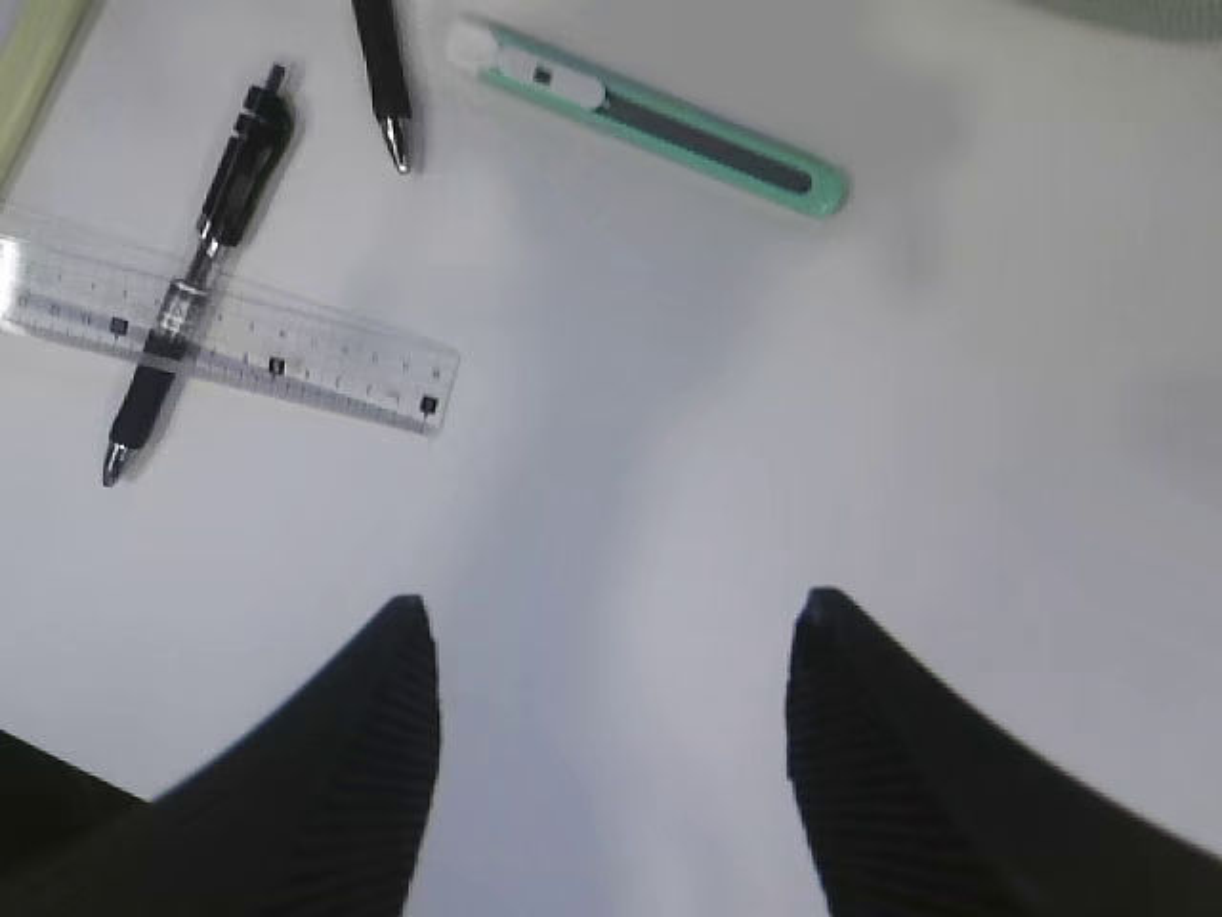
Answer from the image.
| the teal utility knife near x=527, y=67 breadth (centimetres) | 1.7 |
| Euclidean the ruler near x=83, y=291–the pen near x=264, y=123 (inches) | 3.4 |
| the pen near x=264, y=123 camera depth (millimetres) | 294 |
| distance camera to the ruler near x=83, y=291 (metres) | 0.313 |
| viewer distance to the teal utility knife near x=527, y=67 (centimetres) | 28.8 |
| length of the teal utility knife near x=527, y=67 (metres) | 0.132 |
